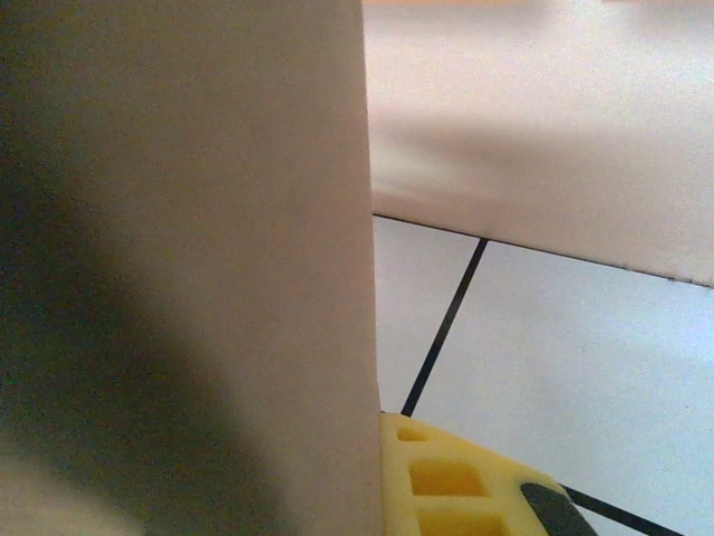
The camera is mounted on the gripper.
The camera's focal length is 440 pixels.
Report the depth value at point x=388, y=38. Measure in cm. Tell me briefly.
In this image, the depth of point x=388, y=38 is roughly 16 centimetres.
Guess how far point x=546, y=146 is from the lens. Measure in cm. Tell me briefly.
The depth of point x=546, y=146 is 16 centimetres.
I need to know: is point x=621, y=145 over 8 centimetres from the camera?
Yes.
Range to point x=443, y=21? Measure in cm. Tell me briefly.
Point x=443, y=21 sits 15 centimetres from the camera.
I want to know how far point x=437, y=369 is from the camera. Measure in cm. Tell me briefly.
In camera coordinates, point x=437, y=369 has a depth of 17 centimetres.
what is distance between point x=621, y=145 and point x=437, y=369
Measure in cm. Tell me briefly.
Point x=621, y=145 and point x=437, y=369 are 10 centimetres apart.
